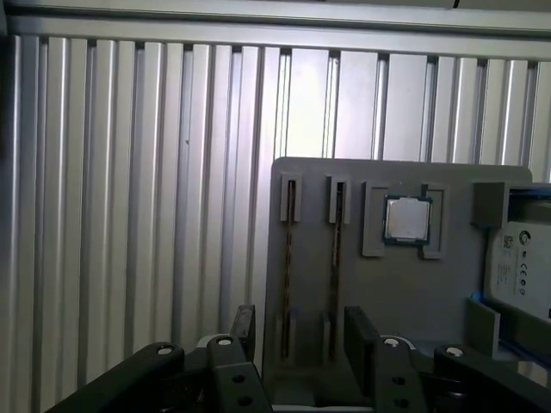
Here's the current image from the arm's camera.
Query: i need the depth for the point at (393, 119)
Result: 272 mm.
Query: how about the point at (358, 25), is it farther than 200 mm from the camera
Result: Yes.
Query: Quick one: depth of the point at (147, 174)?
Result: 279 mm.
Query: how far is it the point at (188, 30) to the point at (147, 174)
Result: 121 mm.
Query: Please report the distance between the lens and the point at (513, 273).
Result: 233 mm.
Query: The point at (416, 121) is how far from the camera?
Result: 272 mm.
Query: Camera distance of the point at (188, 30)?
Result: 274 mm.
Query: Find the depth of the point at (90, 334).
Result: 287 mm.
